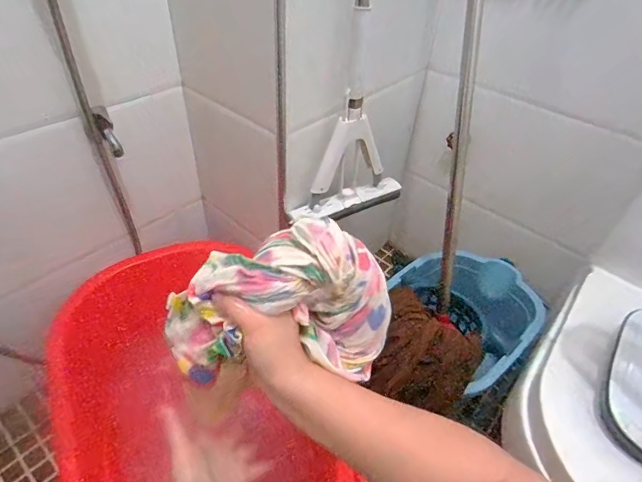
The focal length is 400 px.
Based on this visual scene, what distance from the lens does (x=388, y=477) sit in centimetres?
36.2

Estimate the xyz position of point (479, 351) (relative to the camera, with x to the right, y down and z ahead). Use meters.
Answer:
(0.309, 0.216, 0.788)

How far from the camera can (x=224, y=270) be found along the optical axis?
14.87 inches

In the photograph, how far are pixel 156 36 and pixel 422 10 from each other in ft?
1.857

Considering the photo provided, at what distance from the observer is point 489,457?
354 millimetres

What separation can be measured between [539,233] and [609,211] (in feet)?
0.627

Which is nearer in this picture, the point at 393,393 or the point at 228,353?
the point at 228,353

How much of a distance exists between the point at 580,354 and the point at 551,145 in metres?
0.495

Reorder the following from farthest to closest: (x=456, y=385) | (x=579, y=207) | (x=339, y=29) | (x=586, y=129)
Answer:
(x=579, y=207)
(x=586, y=129)
(x=456, y=385)
(x=339, y=29)

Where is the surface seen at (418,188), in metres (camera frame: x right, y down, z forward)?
(0.283, -0.153, 1.174)

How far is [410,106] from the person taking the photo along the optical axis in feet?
3.486

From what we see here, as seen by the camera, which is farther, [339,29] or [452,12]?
[452,12]

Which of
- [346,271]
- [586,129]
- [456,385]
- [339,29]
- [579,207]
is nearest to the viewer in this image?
[346,271]

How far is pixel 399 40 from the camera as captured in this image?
96.1cm

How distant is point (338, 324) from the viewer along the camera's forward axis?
1.322ft

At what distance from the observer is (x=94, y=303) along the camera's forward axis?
2.728ft

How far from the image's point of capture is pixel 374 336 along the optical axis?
0.407 m

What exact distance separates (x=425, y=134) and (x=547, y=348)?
64.1 cm

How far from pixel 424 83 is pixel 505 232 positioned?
462mm

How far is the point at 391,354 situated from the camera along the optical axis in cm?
74.4

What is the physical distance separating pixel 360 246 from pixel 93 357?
66.5 cm

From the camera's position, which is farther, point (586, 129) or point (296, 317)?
point (586, 129)

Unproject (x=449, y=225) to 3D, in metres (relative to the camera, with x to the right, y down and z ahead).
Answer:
(0.246, -0.030, 0.771)
